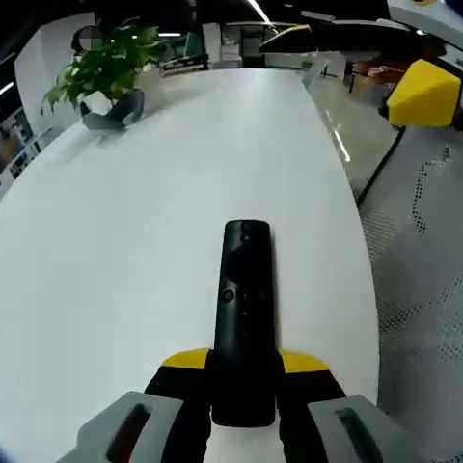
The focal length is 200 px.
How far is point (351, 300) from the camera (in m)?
0.14
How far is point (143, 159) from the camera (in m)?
0.26
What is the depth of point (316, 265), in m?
0.16
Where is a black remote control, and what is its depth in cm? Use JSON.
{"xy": [243, 357], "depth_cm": 10.0}
